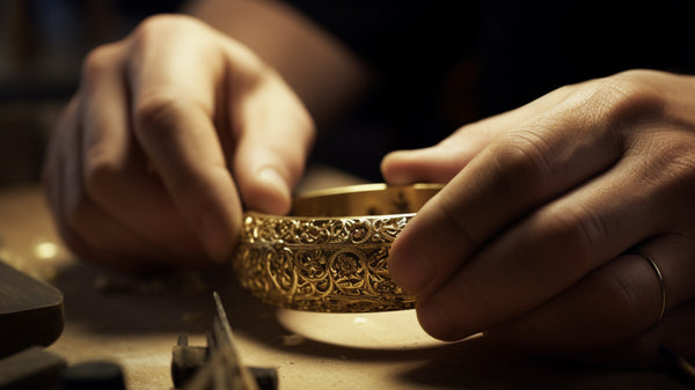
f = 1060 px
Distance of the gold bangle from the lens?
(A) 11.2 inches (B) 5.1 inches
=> (A) 11.2 inches
